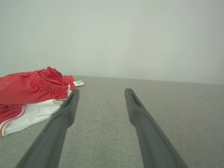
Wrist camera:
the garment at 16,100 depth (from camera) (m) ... 0.202
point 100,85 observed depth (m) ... 0.395
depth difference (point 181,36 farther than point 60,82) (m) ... 0.284
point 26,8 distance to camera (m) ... 0.487
